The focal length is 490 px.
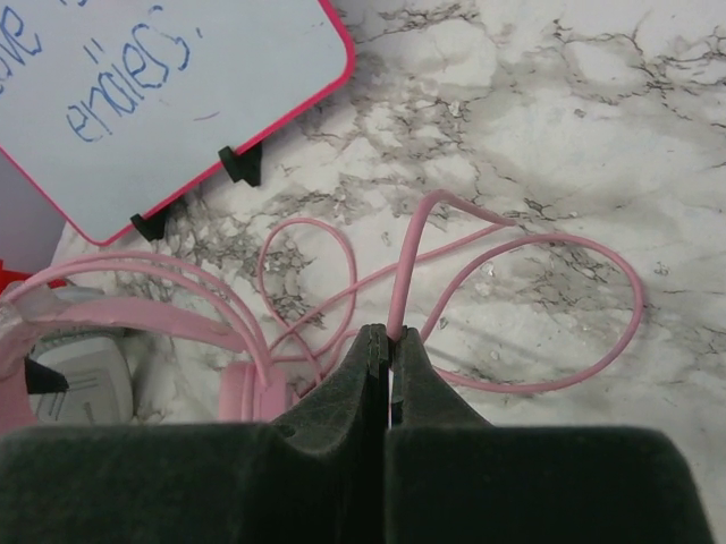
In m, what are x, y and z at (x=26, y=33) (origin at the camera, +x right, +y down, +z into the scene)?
(-0.293, -0.210, 0.461)

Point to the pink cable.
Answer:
(406, 265)

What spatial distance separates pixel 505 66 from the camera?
1.058 ft

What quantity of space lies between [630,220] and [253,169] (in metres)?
0.329

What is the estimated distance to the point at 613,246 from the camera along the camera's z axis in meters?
0.254

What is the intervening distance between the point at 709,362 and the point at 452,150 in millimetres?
203

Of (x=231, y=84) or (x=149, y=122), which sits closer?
(x=231, y=84)

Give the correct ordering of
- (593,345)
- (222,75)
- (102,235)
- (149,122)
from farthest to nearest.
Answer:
(102,235) > (149,122) > (222,75) > (593,345)

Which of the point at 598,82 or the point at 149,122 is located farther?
the point at 149,122

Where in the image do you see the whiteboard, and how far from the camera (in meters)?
(121, 102), 0.466 meters

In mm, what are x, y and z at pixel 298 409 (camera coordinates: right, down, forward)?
(-11, 24, 86)

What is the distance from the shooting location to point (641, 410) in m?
0.229

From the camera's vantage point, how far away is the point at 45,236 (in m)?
0.782

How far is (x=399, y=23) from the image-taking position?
395 mm

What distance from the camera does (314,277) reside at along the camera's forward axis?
0.396m

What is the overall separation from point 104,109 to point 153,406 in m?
0.287

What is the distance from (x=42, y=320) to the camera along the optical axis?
30.8 centimetres

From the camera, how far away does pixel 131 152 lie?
19.59 inches

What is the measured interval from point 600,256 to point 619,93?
0.318 ft
